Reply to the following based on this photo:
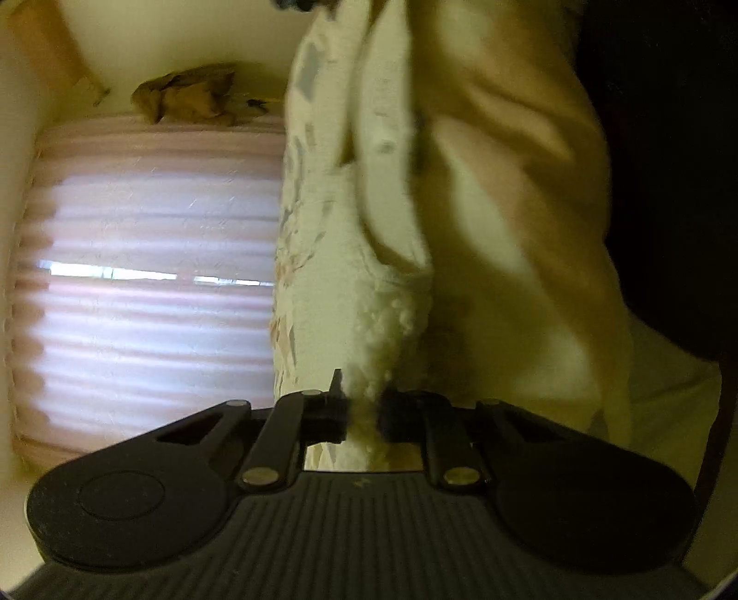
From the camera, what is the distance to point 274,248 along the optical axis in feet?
6.748

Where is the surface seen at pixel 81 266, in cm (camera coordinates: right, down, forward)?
(-182.7, -17.7, 167.6)

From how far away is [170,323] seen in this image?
1.844 meters

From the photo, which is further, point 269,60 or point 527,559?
point 269,60

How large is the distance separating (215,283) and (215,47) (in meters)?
1.562

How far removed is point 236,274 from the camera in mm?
1981

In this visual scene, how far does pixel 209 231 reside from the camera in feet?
6.402

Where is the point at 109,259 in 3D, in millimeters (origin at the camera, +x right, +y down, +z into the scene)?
(-1613, -217, 1741)

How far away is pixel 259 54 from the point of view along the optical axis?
1795 millimetres

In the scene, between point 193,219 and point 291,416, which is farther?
point 193,219

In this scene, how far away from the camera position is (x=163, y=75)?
176.9cm

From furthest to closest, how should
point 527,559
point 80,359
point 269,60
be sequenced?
point 269,60
point 80,359
point 527,559

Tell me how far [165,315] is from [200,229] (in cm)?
57.0

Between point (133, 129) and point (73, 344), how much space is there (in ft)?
4.957

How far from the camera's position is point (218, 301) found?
1938 millimetres

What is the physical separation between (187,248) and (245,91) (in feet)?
3.728

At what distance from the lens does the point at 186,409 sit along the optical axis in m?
1.824

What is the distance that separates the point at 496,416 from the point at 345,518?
1.89 inches

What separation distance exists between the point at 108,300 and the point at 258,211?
3.758 ft

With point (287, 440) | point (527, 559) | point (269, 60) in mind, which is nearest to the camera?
point (527, 559)

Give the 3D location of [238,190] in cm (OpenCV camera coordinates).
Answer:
(-79.7, -65.7, 202.9)

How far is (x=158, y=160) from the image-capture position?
1.889 meters

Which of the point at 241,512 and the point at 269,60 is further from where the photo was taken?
the point at 269,60
